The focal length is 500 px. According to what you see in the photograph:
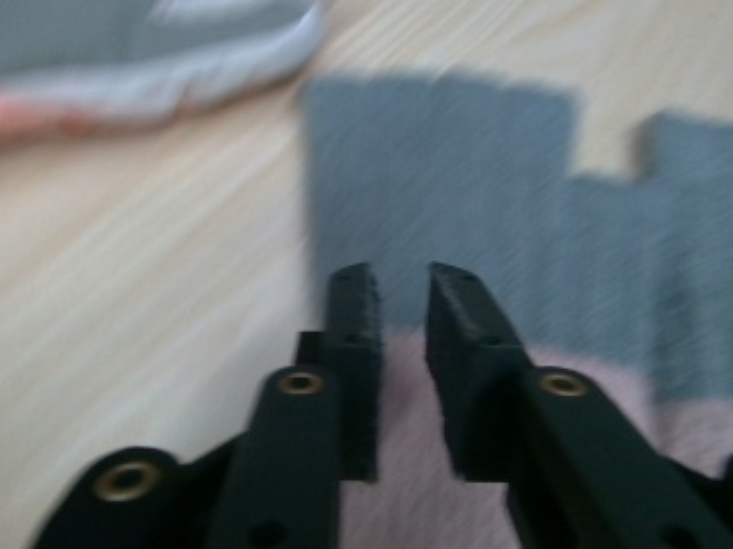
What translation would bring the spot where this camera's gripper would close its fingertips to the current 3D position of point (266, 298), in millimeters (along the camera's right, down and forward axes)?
(-37, 0, 35)

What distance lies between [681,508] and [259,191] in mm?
142

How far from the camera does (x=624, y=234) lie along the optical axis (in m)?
0.158

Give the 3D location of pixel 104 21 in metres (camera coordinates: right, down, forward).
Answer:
(-0.082, -0.079, 0.153)

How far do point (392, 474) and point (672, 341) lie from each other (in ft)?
0.292

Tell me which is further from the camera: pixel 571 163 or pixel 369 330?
pixel 571 163

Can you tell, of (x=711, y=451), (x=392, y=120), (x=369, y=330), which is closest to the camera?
(x=369, y=330)

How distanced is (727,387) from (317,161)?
0.139 metres

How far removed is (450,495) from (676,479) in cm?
8.2

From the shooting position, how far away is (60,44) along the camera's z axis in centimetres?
14.7

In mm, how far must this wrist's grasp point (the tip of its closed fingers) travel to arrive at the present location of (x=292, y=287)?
48

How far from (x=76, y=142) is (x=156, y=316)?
0.075 metres

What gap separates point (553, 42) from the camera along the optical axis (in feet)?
0.628

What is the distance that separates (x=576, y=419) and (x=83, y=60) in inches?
6.45

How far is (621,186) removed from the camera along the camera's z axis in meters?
0.165

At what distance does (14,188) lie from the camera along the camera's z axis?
0.537 feet

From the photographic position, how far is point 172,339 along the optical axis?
0.144 meters

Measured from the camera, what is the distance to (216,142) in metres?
0.171

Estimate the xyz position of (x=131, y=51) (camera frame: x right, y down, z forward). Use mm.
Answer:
(-73, -70, 153)

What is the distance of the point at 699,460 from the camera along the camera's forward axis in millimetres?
121

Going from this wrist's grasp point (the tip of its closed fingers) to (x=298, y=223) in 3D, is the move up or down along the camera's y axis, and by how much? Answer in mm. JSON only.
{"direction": "up", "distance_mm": 24}

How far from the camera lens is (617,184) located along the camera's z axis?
6.51 inches

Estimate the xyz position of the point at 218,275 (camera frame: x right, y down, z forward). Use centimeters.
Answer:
(-4.5, 0.0, 15.2)

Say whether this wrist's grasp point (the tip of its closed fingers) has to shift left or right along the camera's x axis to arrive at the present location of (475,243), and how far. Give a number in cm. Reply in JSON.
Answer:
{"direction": "right", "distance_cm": 2.6}

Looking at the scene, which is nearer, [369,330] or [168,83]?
[369,330]

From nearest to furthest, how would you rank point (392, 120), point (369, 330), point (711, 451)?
point (369, 330)
point (711, 451)
point (392, 120)
